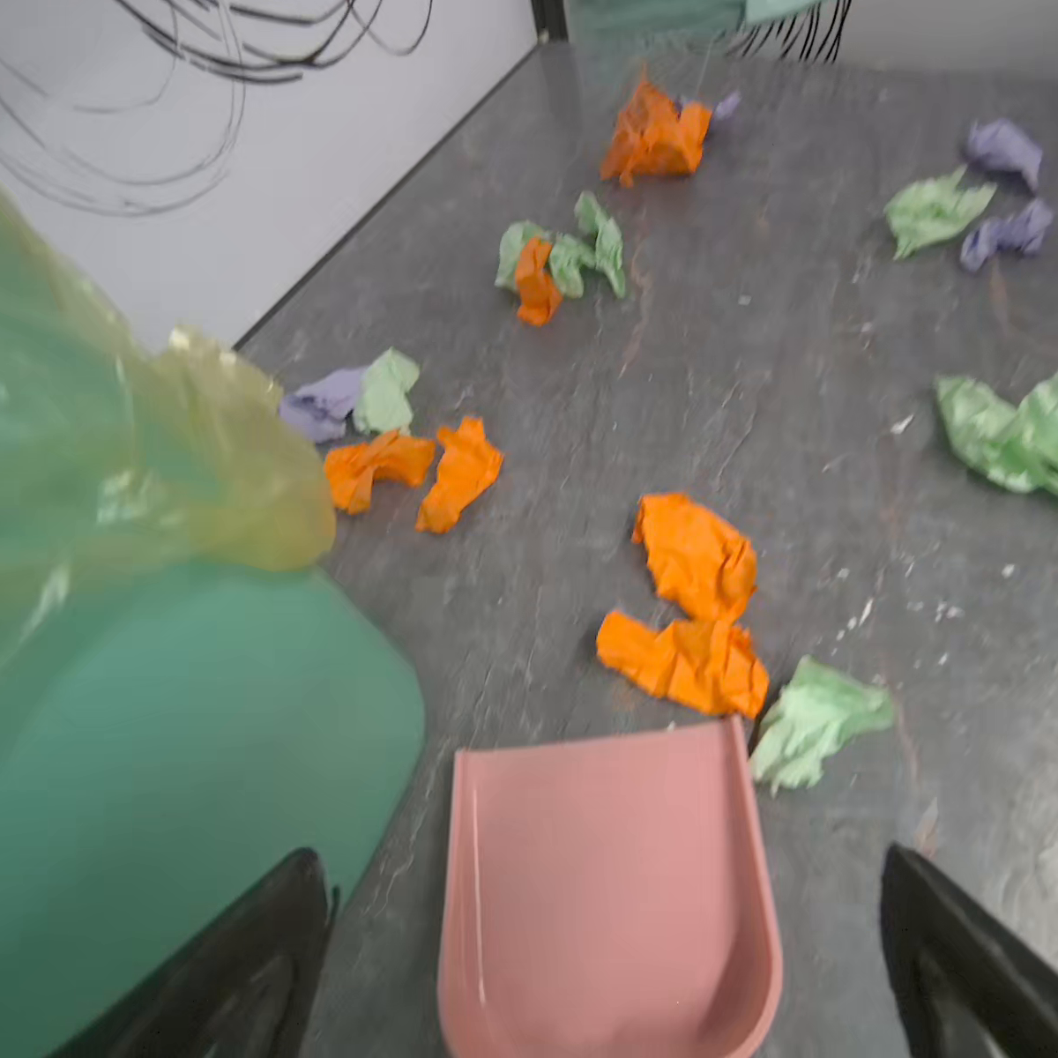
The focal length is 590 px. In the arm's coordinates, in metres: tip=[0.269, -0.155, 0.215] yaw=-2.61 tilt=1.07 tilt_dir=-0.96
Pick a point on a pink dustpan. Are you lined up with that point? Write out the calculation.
Pink dustpan: at (608, 920)
Where the gripper would land if it went straight down: (665, 937)
Offset right in the image: about -0.025 m
Offset up in the image: about 0.007 m
Image right, in the arm's axes = (cos(yaw), sin(yaw)) = (cos(-2.61), sin(-2.61)) = (-0.862, -0.507)
Image up, in the arm's axes = (-sin(yaw), cos(yaw)) = (0.507, -0.862)
Move = offset right * image right + offset up * image up = -0.025 * (-0.862, -0.507) + 0.007 * (0.507, -0.862) = (0.025, 0.007) m
Target = tip + move = (0.269, -0.155) + (0.025, 0.007) = (0.294, -0.148) m
Distance to move = sqrt(0.025^2 + 0.007^2) = 0.026 m
Lined up (within 0.02 m)? 0.026 >= 0.02, so no
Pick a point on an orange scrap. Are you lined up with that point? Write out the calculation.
Orange scrap: at (467, 472)
Where the gripper would land if it went straight down: (665, 937)
Offset right in the image: about -0.113 m
Offset up in the image: about 0.243 m
Image right, in the arm's axes = (cos(yaw), sin(yaw)) = (cos(-2.61), sin(-2.61)) = (-0.862, -0.507)
Image up, in the arm's axes = (-sin(yaw), cos(yaw)) = (0.507, -0.862)
Move = offset right * image right + offset up * image up = -0.113 * (-0.862, -0.507) + 0.243 * (0.507, -0.862) = (0.221, -0.152) m
Target = tip + move = (0.269, -0.155) + (0.221, -0.152) = (0.490, -0.307) m
Distance to move = sqrt(0.221^2 + (-0.152)^2) = 0.268 m
Lined up (within 0.02 m)? 0.268 >= 0.02, so no
